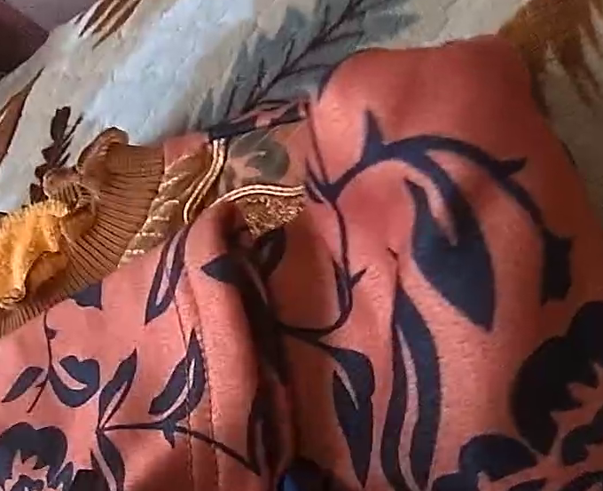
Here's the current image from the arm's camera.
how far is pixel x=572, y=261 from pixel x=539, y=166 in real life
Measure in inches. about 0.7 inches
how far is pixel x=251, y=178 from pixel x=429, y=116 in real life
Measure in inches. about 2.9 inches
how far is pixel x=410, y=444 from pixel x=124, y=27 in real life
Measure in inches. about 11.1 inches
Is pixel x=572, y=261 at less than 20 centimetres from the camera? yep
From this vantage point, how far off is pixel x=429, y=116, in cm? about 9.6 centimetres
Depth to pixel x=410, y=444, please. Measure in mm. about 90 millimetres
